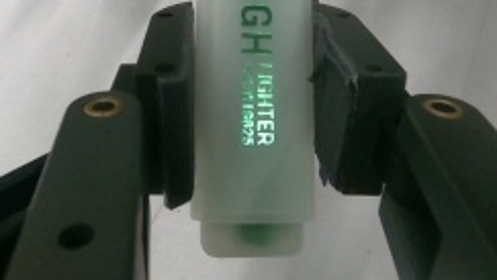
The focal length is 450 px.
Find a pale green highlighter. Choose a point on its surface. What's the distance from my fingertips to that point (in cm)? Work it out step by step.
Where the fingertips would meet: at (238, 64), depth ≈ 10.8 cm
Pale green highlighter: at (252, 7), depth ≈ 8.2 cm
Ahead = object depth - fingertip depth = 8.2 - 10.8 = -2.6 cm
Right of the fingertips ≈ 0.1 cm
Down from the fingertips ≈ -1.0 cm
Total distance = √(ahead² + right² + down²) = √((-2.6)² + 0.1² + (-1.0)²) = 2.8 cm
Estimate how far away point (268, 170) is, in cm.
7.8
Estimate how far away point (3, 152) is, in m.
0.193
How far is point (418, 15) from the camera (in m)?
0.207
